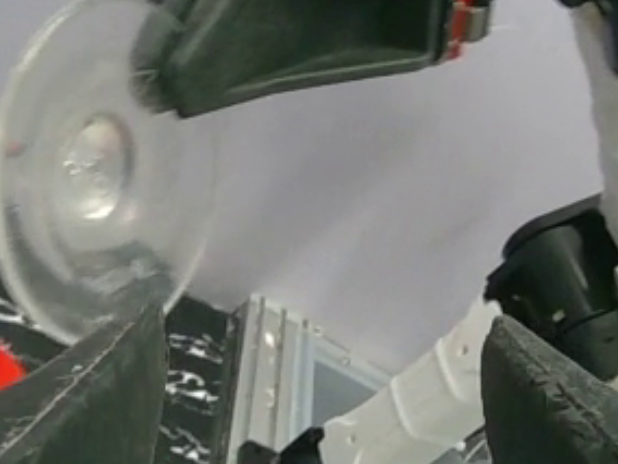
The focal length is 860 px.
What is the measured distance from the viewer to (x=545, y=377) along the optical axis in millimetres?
108

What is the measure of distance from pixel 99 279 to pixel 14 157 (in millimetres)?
33

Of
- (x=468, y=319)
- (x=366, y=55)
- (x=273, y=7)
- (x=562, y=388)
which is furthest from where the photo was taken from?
(x=468, y=319)

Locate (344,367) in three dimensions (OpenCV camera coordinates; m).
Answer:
(0.041, 0.152, 0.965)

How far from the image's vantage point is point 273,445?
822mm

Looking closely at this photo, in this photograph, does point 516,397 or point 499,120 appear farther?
point 499,120

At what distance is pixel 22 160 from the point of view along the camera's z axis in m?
0.14

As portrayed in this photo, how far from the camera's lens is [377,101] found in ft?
2.53

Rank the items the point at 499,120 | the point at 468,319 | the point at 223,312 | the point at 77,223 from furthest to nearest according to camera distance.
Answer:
the point at 223,312, the point at 499,120, the point at 468,319, the point at 77,223

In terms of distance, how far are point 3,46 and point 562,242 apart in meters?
0.51

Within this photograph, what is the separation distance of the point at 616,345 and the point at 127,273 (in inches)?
15.69

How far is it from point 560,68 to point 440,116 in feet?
0.37

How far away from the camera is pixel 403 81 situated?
2.484ft

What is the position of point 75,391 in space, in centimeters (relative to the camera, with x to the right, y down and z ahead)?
(-2.8, 1.9, 10.3)

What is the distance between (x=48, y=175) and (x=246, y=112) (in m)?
0.64

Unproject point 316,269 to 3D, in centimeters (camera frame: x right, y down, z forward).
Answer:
(0.9, 3.9, 91.5)

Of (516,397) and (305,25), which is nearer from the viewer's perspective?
(516,397)

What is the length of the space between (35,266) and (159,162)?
3.8 centimetres

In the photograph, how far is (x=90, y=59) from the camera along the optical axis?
15.5 centimetres

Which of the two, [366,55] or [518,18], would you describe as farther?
[518,18]

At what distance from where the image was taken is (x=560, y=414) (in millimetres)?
95

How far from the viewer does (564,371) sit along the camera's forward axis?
11.0cm

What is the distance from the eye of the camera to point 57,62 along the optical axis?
0.15 m
